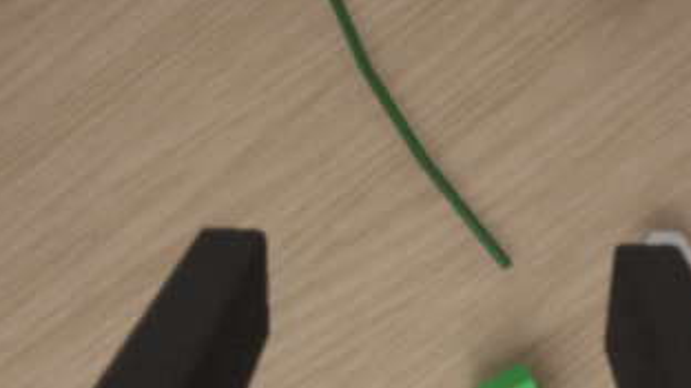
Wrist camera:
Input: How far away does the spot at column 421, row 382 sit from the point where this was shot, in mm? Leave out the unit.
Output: 326
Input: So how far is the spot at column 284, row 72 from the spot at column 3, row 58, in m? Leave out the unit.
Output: 0.106
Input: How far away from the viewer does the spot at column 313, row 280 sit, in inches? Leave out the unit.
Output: 12.9
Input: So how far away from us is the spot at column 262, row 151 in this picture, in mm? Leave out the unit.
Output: 326
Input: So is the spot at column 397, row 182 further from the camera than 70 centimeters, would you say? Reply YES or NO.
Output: NO
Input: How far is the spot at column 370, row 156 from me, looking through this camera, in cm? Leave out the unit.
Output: 32.2
